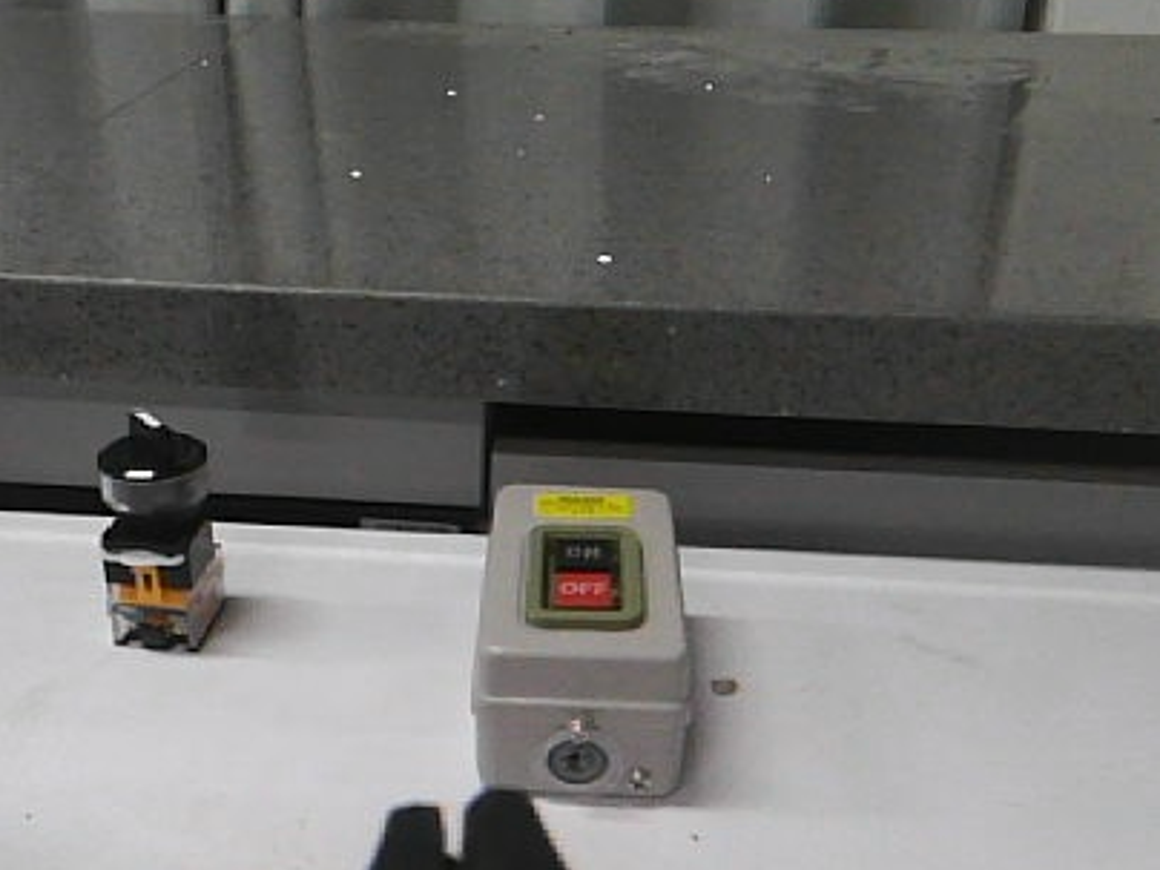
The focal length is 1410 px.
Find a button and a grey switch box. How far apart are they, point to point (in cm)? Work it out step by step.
Button: pixel (581, 590), depth ≈ 39.9 cm
Grey switch box: pixel (581, 690), depth ≈ 38.0 cm
Offset across the image ≈ 2.6 cm
Depth offset = 39.9 − 38.0 = 1.9 cm
Straight-line distance = √(offset across the image² + depth offset²) = √(2.6² + 1.9²) = 3.2 cm
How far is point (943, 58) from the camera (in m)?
0.91
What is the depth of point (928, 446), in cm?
51.4
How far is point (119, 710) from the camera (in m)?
0.44
